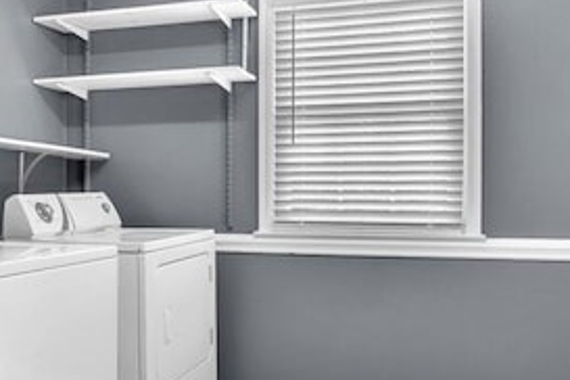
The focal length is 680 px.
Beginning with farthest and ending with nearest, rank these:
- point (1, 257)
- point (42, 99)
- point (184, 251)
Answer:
point (42, 99) > point (184, 251) > point (1, 257)

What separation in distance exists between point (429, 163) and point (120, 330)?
150 cm

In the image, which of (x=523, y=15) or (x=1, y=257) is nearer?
(x=1, y=257)

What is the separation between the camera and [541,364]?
9.56ft

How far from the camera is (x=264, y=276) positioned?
10.5ft

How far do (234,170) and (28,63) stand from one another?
1.10 metres

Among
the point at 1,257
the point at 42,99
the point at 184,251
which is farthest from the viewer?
the point at 42,99

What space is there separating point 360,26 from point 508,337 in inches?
58.8

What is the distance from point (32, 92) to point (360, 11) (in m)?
1.57

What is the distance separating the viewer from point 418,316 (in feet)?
9.92

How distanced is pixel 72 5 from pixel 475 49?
200 cm

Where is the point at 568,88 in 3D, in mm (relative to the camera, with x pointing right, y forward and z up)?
(1146, 2905, 409)

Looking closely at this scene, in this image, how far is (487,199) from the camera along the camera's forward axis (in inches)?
117

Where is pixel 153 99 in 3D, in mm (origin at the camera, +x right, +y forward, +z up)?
(-657, 3350, 447)

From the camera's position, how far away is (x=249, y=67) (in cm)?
324

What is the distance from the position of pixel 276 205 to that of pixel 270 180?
0.39ft

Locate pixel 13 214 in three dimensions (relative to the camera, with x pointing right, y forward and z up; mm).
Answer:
(-1074, 2613, -95)

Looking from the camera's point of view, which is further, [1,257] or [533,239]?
[533,239]

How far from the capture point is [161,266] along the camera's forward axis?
8.34ft

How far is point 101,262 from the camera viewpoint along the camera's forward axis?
2097 mm

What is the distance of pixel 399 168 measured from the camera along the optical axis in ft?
10.0

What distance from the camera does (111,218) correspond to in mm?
3224
